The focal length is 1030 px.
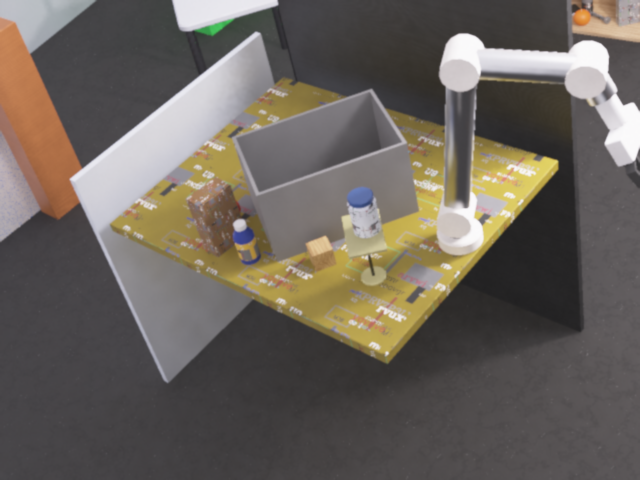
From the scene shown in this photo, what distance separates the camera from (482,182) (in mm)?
2625

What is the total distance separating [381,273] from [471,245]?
223 mm

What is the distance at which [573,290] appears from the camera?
3.023m

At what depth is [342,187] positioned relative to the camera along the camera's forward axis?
2472 millimetres

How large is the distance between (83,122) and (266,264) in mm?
2266

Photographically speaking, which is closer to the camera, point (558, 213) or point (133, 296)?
point (558, 213)

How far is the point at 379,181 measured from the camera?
249.4cm

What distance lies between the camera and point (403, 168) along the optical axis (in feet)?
8.173

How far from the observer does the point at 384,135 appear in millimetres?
2646

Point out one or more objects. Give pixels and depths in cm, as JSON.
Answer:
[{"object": "box", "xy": [214, 215], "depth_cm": 254.6}, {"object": "bottle", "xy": [246, 243], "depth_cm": 252.4}]

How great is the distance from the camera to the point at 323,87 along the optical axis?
10.427 feet

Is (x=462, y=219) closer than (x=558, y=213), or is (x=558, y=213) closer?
(x=462, y=219)

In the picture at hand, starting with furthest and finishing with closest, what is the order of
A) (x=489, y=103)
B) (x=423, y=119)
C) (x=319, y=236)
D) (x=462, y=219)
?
(x=423, y=119), (x=489, y=103), (x=319, y=236), (x=462, y=219)

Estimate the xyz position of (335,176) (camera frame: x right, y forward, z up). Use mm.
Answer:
(37, 2446, 151)

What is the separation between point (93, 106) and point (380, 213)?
244.1 cm

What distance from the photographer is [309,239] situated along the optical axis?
2543mm

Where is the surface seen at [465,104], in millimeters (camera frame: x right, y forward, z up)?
(307, 2166, 286)

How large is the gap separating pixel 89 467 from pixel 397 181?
4.480ft
